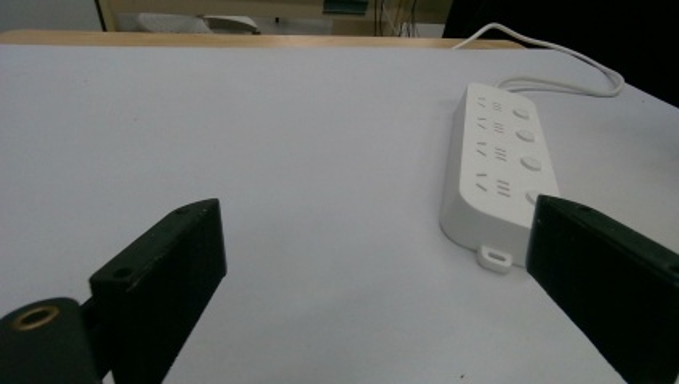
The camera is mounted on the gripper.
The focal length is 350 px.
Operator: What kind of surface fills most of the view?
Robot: A smooth, whitish tabletop
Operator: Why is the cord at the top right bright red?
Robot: The cord at the top right isn't red; it is white.
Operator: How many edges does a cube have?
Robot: Twelve edges
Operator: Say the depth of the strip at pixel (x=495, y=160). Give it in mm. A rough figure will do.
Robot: 242
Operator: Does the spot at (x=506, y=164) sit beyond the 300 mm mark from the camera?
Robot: no
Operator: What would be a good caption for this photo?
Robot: A white power strip lies on a pale tabletop between two dark gripper fingers.
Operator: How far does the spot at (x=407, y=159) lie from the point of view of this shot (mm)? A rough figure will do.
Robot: 279
